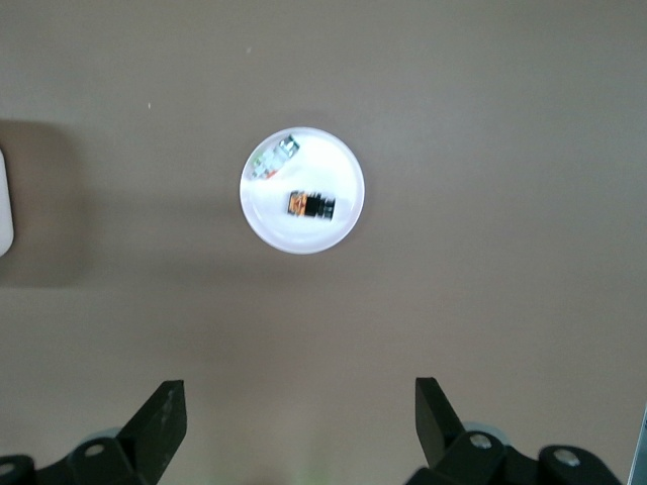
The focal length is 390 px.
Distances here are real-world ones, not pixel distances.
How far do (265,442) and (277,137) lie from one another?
1.685 feet

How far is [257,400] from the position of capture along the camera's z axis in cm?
66.3

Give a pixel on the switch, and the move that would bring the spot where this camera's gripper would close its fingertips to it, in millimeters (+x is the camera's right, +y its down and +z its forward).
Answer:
[310, 205], offset (-12, -118, 427)

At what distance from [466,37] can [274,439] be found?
709 mm

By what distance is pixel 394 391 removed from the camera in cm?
66.0

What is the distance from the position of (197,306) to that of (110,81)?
0.361 metres

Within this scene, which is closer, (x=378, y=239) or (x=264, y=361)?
(x=378, y=239)

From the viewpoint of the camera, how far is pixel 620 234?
1.995ft

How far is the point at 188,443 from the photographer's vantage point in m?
0.679

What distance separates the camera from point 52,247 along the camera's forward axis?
0.612 m

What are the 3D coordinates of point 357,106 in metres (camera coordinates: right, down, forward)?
(0.046, -0.202, 0.572)

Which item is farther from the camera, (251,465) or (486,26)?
(251,465)

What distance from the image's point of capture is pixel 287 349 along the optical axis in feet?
2.117

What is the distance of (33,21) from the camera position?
1.805ft

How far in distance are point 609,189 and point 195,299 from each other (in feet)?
2.192

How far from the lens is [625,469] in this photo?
2.259 ft

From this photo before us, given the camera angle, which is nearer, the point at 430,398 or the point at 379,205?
the point at 430,398

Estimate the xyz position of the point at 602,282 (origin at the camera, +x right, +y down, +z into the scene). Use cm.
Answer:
(44.4, 6.1, 62.3)
